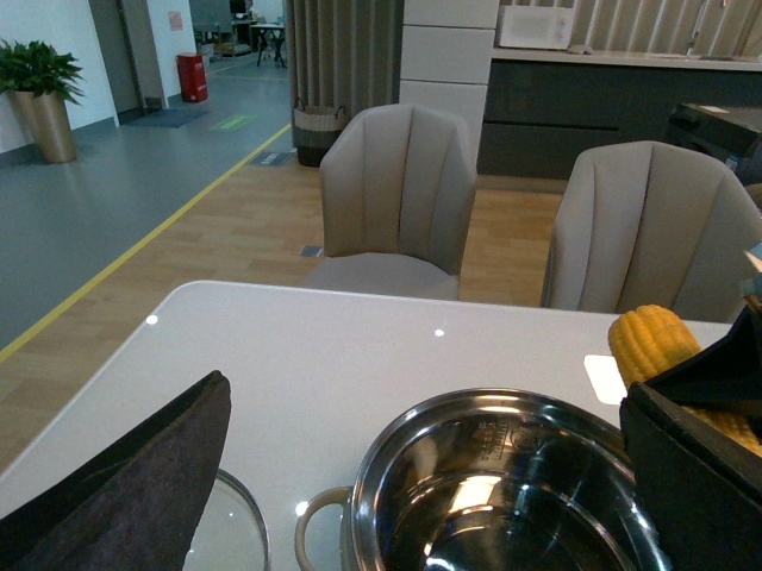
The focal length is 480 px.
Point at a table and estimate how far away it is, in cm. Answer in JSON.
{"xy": [333, 356], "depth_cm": 67.5}
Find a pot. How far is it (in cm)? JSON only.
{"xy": [500, 435], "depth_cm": 39.8}
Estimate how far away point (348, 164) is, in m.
1.438
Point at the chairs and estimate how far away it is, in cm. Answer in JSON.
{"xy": [398, 189], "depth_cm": 149.9}
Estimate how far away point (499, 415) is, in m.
0.393
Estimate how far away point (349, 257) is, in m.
1.562
